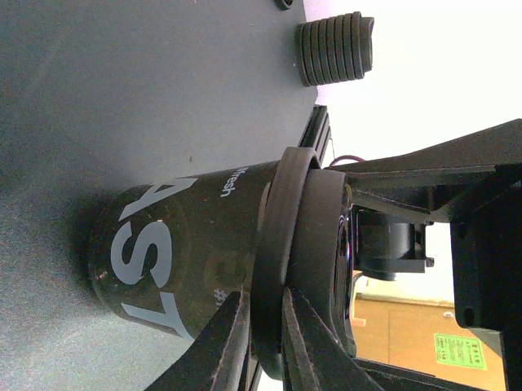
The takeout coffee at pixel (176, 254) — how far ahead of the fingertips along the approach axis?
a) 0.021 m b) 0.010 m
a
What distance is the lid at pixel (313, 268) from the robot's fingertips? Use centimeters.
1.9 cm
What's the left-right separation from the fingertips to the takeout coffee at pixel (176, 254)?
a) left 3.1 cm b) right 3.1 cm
a
